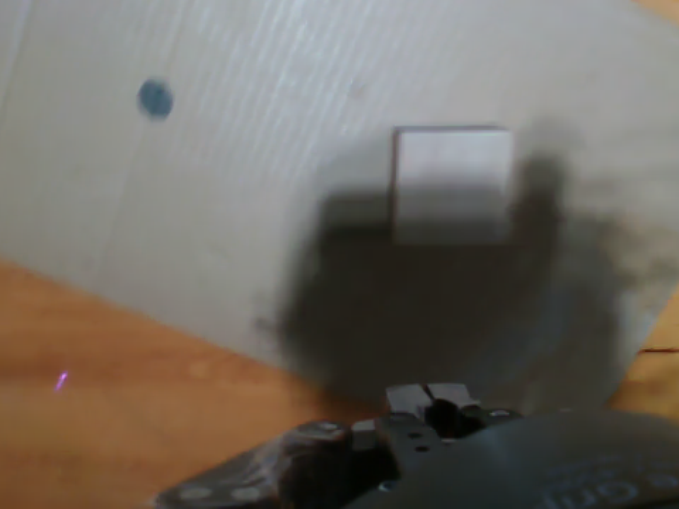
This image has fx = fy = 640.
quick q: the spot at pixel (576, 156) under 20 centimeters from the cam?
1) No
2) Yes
1
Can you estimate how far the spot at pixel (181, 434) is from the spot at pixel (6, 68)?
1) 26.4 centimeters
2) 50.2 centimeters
1
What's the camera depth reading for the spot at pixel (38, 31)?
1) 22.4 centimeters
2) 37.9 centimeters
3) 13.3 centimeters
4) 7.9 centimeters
2
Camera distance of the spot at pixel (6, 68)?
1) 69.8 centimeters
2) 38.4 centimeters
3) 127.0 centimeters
2
